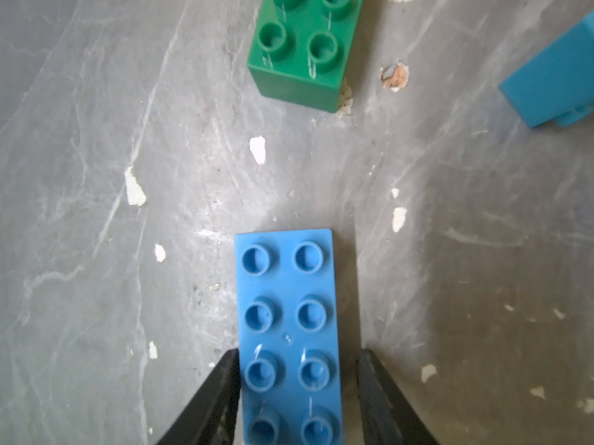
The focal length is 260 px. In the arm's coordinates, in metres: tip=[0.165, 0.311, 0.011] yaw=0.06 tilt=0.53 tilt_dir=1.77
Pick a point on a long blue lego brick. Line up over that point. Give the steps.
Long blue lego brick: pixel (286, 277)
Spot straight below the gripper: (294, 364)
Gap right in the picture ≈ -0.002 m
Gap up in the picture ≈ 0.032 m
Picture right, in the arm's axes = (cos(yaw), sin(yaw)) = (cos(0.06), sin(0.06)) = (0.998, 0.060)
Picture up, in the arm's axes = (-sin(yaw), cos(yaw)) = (-0.060, 0.998)
Move = gap right × picture right + gap up × picture up = -0.002 × (0.998, 0.060) + 0.032 × (-0.060, 0.998) = (-0.004, 0.032) m
Target = tip + move = (0.165, 0.311) + (-0.004, 0.032) = (0.161, 0.343) m
Distance to move = √((-0.004)² + 0.032²) = 0.032 m
Lined up before moving (within 0.02 m)? 0.032 ≥ 0.02, so no
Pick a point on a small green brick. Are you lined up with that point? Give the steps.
Small green brick: pixel (306, 20)
Spot straight below the gripper: (294, 364)
Gap right in the picture ≈ 0.005 m
Gap up in the picture ≈ 0.109 m
Picture right, in the arm's axes = (cos(yaw), sin(yaw)) = (cos(0.06), sin(0.06)) = (0.998, 0.060)
Picture up, in the arm's axes = (-sin(yaw), cos(yaw)) = (-0.060, 0.998)
Move = gap right × picture right + gap up × picture up = 0.005 × (0.998, 0.060) + 0.109 × (-0.060, 0.998) = (-0.002, 0.109) m
Target = tip + move = (0.165, 0.311) + (-0.002, 0.109) = (0.163, 0.420) m
Distance to move = √((-0.002)² + 0.109²) = 0.109 m
Lined up (within 0.02 m)? 0.109 ≥ 0.02, so no
